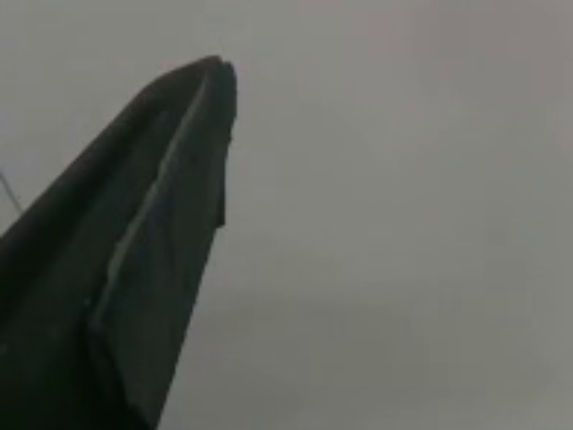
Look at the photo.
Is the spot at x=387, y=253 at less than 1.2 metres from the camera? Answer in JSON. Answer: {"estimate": true}
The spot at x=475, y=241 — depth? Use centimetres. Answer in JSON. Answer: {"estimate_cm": 58.3}
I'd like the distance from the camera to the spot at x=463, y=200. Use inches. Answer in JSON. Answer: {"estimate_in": 22.0}
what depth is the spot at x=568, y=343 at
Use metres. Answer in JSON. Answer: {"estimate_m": 0.645}
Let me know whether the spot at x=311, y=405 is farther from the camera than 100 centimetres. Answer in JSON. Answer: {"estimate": false}
